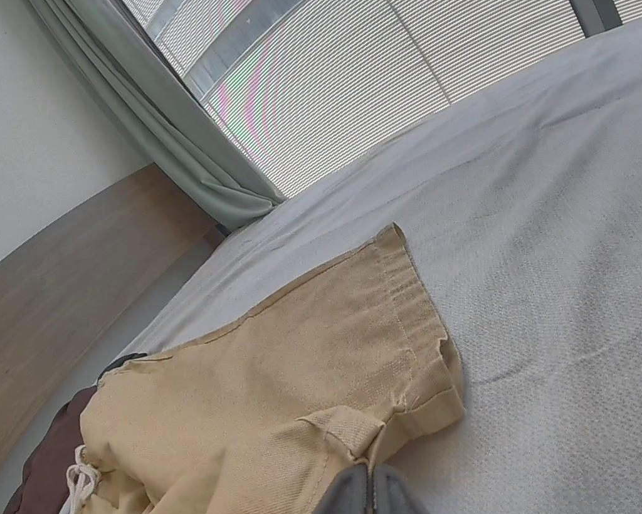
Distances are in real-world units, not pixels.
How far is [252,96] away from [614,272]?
135.9 cm

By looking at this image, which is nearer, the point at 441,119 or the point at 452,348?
the point at 452,348

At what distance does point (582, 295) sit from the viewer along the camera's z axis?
114 mm

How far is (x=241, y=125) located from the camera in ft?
4.292

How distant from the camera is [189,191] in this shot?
128.2 centimetres

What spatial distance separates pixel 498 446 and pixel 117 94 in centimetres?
158.2

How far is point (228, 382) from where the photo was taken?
0.850 ft

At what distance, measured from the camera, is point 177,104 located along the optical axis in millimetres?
1171

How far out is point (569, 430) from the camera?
7.7 centimetres

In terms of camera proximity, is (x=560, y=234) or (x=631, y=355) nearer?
(x=631, y=355)

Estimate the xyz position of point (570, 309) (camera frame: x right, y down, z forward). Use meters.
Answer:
(0.107, 0.020, 0.113)

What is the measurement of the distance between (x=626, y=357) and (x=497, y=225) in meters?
0.141

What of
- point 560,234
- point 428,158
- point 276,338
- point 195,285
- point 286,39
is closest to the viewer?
point 560,234

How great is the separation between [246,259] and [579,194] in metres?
0.597

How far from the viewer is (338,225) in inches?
18.78

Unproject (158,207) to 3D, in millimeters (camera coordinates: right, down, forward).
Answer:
(-667, -213, 1289)

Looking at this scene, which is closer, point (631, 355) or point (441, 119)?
point (631, 355)

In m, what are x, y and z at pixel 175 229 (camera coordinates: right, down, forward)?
(-0.600, -0.122, 1.309)

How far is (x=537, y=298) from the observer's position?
0.131m

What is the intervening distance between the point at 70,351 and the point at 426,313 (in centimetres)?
108.0

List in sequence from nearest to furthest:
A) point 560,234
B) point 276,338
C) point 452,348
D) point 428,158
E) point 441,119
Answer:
point 452,348 → point 560,234 → point 276,338 → point 428,158 → point 441,119

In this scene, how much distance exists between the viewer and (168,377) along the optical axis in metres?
0.339

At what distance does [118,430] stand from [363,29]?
1.233 meters
